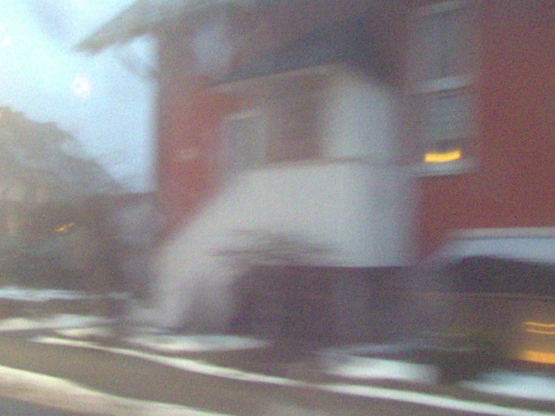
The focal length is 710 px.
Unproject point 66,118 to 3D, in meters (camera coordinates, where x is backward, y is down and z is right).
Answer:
(-12.78, -1.61, -3.90)

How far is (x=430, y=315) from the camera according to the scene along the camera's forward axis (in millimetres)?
9809

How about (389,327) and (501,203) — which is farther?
(389,327)

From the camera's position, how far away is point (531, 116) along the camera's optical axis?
30.3ft

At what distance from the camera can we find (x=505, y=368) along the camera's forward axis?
6.65m

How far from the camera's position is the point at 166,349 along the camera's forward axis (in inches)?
350

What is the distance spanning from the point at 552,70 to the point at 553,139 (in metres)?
0.81

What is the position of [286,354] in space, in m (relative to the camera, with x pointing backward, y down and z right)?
(-8.37, 1.68, 0.09)

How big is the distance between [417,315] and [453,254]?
4.21ft

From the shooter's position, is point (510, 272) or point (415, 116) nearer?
point (510, 272)

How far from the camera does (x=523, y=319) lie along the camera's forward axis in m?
9.21

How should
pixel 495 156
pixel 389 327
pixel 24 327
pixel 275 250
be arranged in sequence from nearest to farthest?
pixel 275 250 → pixel 495 156 → pixel 389 327 → pixel 24 327

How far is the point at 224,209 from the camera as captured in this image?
32.7ft

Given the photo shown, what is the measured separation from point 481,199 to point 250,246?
3042mm

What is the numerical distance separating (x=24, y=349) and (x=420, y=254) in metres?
5.55

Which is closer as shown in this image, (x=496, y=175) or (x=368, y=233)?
(x=368, y=233)

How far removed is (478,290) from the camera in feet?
25.2

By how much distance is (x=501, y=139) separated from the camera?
9.43m

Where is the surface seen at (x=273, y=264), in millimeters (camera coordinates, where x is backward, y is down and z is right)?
(-8440, 652, -63)

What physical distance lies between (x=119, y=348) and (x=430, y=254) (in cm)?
438

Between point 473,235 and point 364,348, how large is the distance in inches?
87.6

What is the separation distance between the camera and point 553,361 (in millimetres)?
7686

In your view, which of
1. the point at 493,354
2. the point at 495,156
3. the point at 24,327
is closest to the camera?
the point at 493,354
